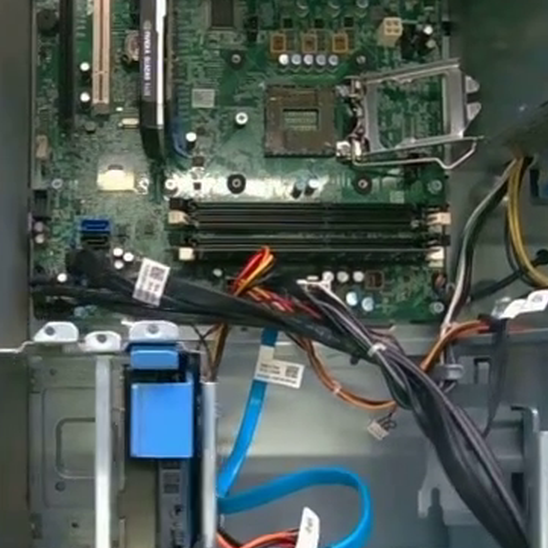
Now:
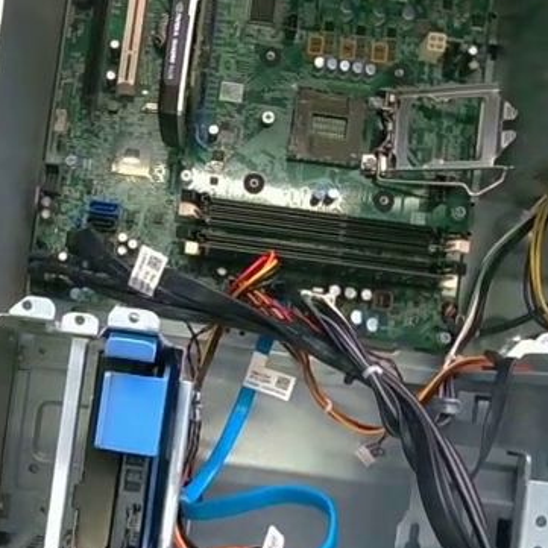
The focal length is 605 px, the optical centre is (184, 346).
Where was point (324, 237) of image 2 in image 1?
[310, 227]
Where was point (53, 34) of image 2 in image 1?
[25, 64]
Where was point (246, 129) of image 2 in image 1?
[222, 132]
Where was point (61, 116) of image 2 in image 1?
[42, 142]
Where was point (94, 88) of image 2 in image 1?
[70, 112]
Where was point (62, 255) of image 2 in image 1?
[62, 277]
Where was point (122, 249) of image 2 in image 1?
[118, 263]
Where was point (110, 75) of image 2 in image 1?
[84, 97]
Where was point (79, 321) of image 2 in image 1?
[101, 339]
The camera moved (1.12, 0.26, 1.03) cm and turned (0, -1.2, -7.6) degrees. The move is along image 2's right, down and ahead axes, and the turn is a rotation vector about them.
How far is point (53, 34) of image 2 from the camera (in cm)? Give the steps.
Match in image 1: (25, 64)
Lens distortion: small
Without the rotation = (25, 64) rotated by (0, 1.2, 7.6) degrees = (77, 48)
Shift in x = 77 - 53 = 24 px
Pixels from centre = 77 - 184 = -107 px
Depth = (focal length × move right - pixels from centre × move ahead) / shift = (605 × 1.12 - (-107) × 1.03) / 24 = (677.6 - (-110.21)) / 24 = 787.81 / 24 = 32.8 cm
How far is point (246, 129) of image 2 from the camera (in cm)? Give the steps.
Match in image 1: (222, 132)
Lens distortion: small
Without the rotation = (222, 132) rotated by (0, 1.2, 7.6) degrees = (263, 139)
Shift in x = 263 - 246 = 17 px
Pixels from centre = 263 - 184 = 79 px
Depth = (focal length × move right - pixels from centre × move ahead) / shift = (605 × 1.12 - 79 × 1.03) / 17 = (677.6 - 81.37) / 17 = 596.23 / 17 = 35.1 cm
